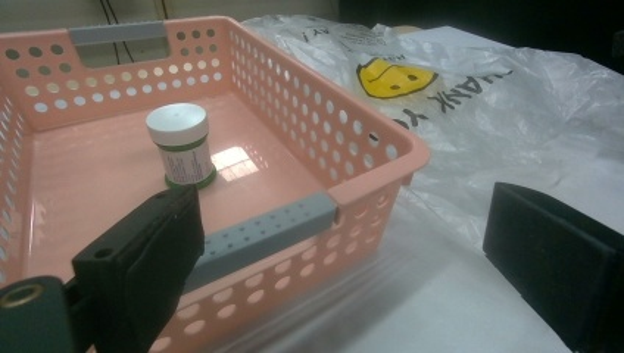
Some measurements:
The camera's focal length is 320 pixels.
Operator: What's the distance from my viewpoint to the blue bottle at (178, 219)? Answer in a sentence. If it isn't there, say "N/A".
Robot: N/A
Operator: Is the bottle at (180, 146) nearer the camera than the spot at pixel (28, 284), or is it the reverse? Answer in a sentence. If it isn't there, say "N/A".
Robot: Between the bottle at (180, 146) and the spot at pixel (28, 284), the one more in the foreground is the spot at pixel (28, 284).
